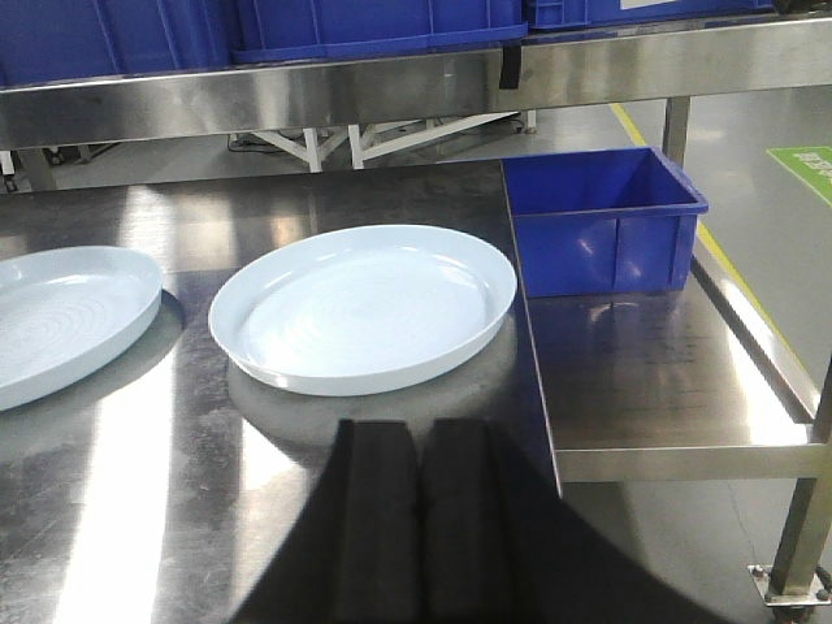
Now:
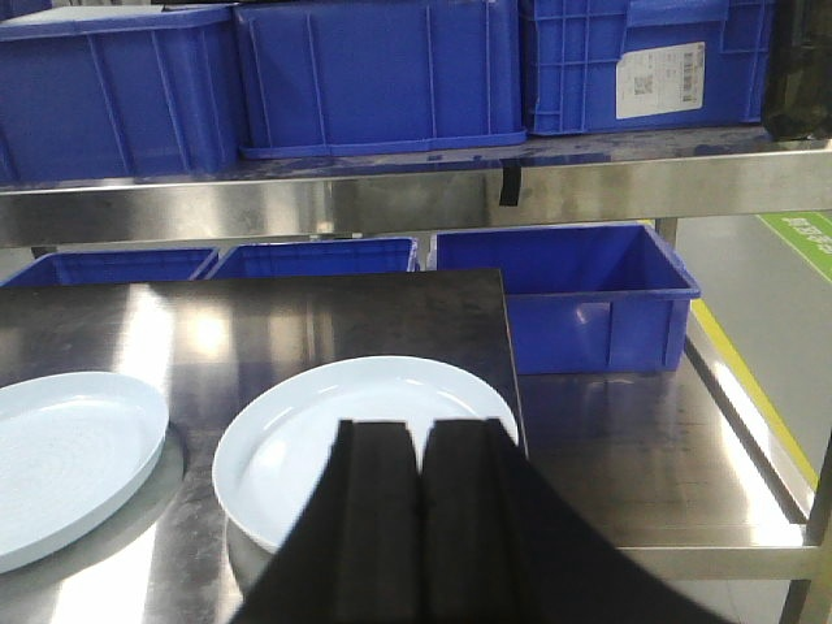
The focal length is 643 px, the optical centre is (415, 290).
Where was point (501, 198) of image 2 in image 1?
[500, 81]
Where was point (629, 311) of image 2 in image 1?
[635, 229]
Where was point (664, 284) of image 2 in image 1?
[672, 200]
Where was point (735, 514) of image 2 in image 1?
[740, 417]
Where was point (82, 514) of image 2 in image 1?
[79, 357]
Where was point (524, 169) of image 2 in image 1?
[524, 48]
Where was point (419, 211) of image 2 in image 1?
[416, 97]
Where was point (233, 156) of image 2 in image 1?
[225, 59]
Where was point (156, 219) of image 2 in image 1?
[148, 114]
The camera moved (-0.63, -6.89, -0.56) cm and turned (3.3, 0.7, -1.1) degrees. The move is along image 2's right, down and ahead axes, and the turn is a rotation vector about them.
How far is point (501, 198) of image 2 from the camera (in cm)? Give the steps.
In image 1: (500, 81)
Lens distortion: small
Without the rotation = (500, 81) rotated by (-3.3, -0.7, 1.1) degrees = (494, 123)
Shift in y = 123 - 198 = -75 px
Pixels from centre = 123 - 290 = -167 px
Depth = (focal length · move down - pixels from centre · move ahead) / shift = (643 · (-6.89) - (-167) · (-0.56)) / (-75) = (-4430.27 - 93.52) / (-75) = -4523.79 / (-75) = 60.3 cm
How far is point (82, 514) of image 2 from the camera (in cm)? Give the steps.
In image 1: (79, 357)
Lens distortion: small
Without the rotation = (79, 357) rotated by (-3.3, -0.7, 1.1) degrees = (65, 389)
Shift in y = 389 - 514 = -125 px
Pixels from centre = 389 - 290 = 99 px
Depth = (focal length · move down - pixels from centre · move ahead) / shift = (643 · (-6.89) - 99 · (-0.56)) / (-125) = (-4430.27 - (-55.44)) / (-125) = -4374.83 / (-125) = 35.0 cm
